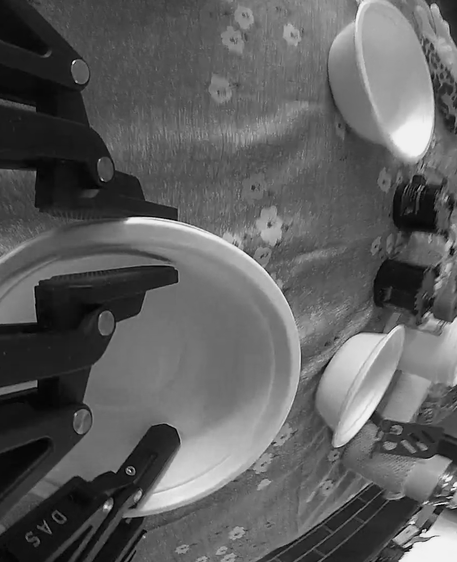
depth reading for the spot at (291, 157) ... 22 cm.
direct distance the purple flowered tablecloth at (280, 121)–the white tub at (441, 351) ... 29 cm.
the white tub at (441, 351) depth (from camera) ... 30 cm.
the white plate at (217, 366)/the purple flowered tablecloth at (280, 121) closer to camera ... The white plate.
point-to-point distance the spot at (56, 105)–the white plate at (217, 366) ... 14 cm.
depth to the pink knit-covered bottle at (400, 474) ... 31 cm.
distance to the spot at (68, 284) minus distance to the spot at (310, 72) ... -14 cm.
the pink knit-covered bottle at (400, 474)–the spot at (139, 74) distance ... 48 cm.
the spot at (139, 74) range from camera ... 15 cm.
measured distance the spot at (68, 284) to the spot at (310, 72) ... 24 cm.
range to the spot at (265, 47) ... 18 cm.
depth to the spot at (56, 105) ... 6 cm.
